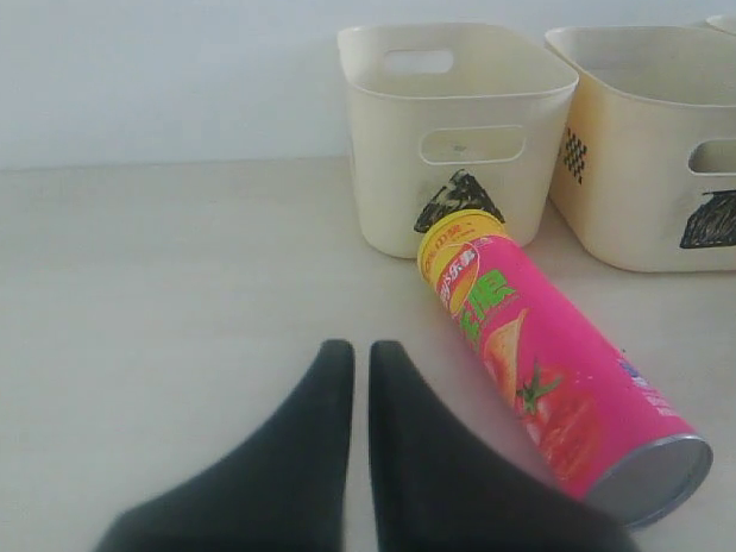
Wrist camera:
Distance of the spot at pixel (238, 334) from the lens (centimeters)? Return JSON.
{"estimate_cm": 41.8}
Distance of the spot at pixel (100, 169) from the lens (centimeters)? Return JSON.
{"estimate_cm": 65.0}
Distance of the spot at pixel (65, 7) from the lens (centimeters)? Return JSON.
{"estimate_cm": 55.4}
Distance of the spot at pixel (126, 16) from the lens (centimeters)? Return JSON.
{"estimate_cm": 56.4}
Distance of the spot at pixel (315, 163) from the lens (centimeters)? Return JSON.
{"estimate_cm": 65.9}
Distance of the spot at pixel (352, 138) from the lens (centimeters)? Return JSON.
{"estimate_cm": 46.2}
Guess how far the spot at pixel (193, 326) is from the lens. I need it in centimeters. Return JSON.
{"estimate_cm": 42.6}
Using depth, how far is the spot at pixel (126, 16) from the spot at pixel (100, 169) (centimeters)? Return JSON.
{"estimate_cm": 17.1}
